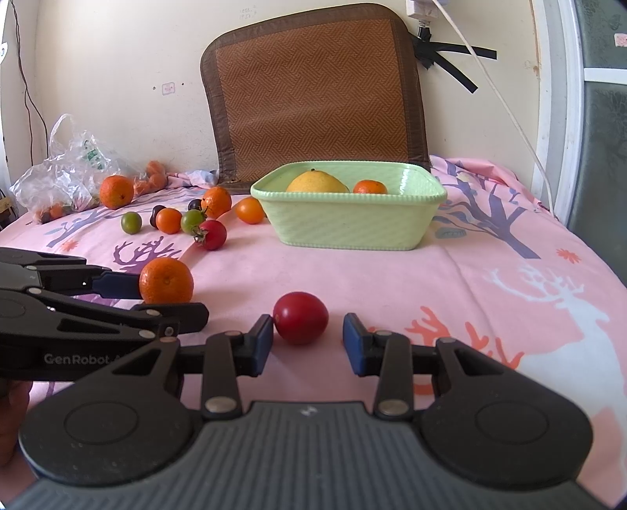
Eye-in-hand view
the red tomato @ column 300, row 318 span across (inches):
1
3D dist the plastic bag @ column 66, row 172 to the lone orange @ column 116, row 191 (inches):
8
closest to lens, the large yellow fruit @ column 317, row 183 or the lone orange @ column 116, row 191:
large yellow fruit
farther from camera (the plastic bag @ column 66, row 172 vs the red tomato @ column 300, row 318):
plastic bag
